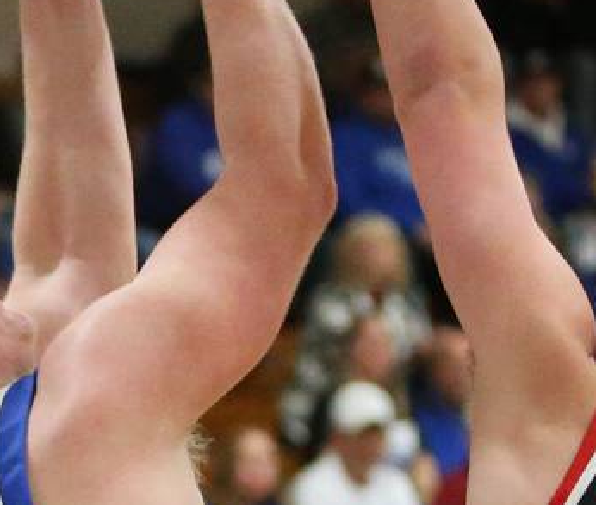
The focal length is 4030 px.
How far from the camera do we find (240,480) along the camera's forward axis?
43.5 ft

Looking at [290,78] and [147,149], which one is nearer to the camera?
[290,78]

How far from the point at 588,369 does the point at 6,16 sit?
1622 centimetres

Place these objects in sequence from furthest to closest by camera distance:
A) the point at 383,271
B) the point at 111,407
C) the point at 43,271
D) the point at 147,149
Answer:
1. the point at 147,149
2. the point at 383,271
3. the point at 43,271
4. the point at 111,407

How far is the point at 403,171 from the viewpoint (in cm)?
1810

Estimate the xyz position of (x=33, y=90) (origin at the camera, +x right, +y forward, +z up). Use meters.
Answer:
(-0.36, 5.56, 0.22)

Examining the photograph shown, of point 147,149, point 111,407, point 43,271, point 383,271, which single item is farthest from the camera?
point 147,149

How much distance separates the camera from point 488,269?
433cm

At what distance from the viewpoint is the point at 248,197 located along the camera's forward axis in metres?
4.68

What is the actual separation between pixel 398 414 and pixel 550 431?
1021 centimetres

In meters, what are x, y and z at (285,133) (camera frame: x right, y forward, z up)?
(-0.02, 4.73, 0.14)

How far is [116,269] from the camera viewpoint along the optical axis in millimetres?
5501

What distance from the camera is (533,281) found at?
432 centimetres

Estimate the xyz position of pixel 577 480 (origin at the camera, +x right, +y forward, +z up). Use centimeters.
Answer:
(30, 431, -24)

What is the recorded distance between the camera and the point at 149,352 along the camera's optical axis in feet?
14.8

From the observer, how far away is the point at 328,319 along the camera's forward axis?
49.0ft

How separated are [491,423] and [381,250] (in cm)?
1125

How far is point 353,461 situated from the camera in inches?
540

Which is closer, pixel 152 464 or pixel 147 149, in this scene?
pixel 152 464

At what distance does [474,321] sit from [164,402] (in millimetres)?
387

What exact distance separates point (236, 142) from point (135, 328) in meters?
0.31

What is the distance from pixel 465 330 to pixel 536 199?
14115 mm

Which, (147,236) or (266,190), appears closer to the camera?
(266,190)
